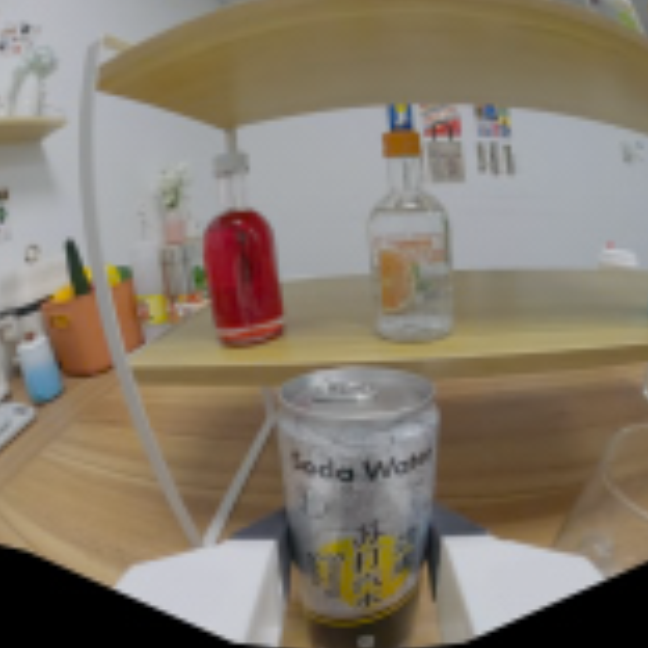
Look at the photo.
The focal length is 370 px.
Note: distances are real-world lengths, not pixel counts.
est. distance the point at <450, 525> to the point at <375, 334>: 10.0 centimeters
sensor-to-point at <450, 525> distance: 10.4 centimeters
estimated 3D distance, the point at <159, 184> to the point at <110, 313>: 141.9 centimeters
distance from the point at <558, 176> to the point at <114, 193>: 215.8 centimeters
depth of the point at <600, 226>: 163.5 centimeters
less depth (the point at <558, 176> vs the point at <114, 193>): the point at <114, 193>
